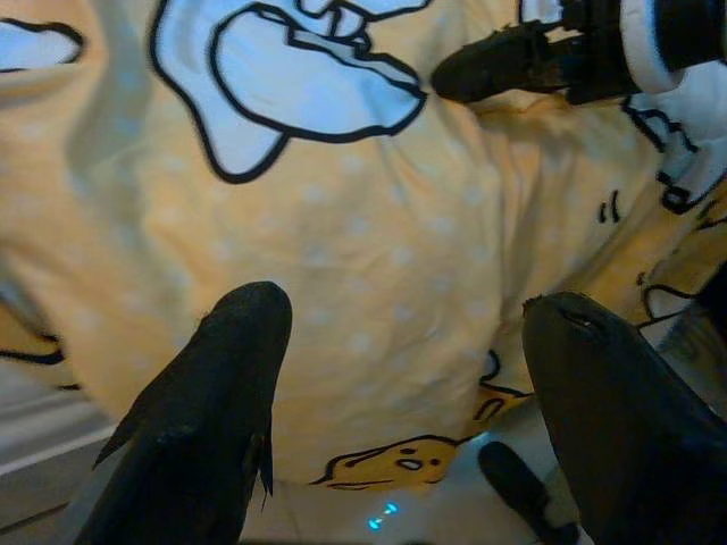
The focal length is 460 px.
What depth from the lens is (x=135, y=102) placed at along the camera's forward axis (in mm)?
232

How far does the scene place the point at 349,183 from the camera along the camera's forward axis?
0.790 feet

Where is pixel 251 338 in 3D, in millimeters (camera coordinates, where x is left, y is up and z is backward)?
(19, -11, -77)

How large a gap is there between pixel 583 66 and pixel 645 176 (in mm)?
125

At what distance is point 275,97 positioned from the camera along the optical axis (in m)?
0.250

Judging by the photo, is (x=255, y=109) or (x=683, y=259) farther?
(x=683, y=259)

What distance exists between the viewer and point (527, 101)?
11.32 inches

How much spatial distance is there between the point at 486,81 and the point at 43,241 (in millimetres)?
234

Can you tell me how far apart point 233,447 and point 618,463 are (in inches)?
2.23

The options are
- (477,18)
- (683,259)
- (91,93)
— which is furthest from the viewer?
(683,259)

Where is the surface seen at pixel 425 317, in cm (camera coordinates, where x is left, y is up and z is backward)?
(-3.3, -2.5, -25.8)

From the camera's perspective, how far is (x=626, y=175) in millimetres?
301

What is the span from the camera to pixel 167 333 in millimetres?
223

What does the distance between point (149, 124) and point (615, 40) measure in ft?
0.739

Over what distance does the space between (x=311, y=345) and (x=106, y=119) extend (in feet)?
0.487

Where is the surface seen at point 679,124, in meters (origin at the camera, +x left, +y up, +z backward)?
(-0.211, 0.101, -0.309)

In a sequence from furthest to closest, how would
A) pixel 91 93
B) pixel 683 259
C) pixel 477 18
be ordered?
pixel 683 259 → pixel 477 18 → pixel 91 93

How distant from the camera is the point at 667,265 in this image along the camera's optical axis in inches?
15.19

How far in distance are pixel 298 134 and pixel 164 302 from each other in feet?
0.355

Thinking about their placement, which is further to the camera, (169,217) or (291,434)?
(291,434)

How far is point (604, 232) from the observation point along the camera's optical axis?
316mm

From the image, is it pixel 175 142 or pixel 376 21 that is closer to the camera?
pixel 175 142

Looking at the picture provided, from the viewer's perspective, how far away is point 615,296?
407 millimetres
